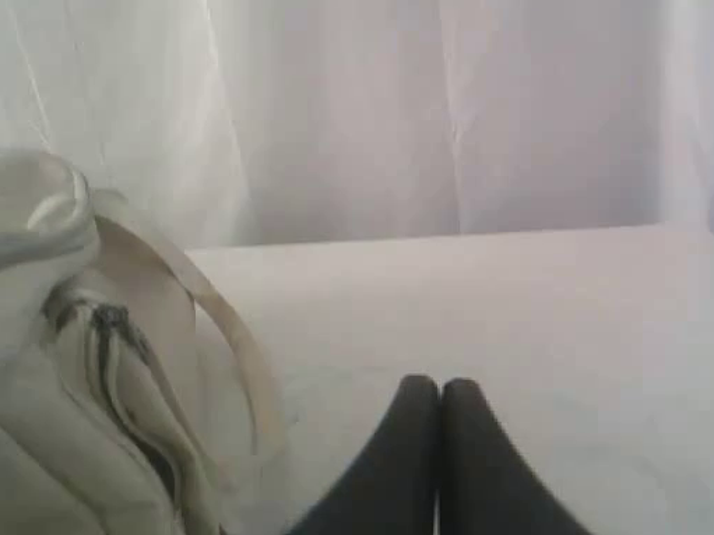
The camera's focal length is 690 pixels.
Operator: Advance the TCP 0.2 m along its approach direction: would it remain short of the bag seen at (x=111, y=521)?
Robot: no
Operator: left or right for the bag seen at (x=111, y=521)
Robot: left
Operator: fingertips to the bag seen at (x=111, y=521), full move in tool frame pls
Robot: left by 0.120 m / down by 0.113 m / forward by 0.105 m
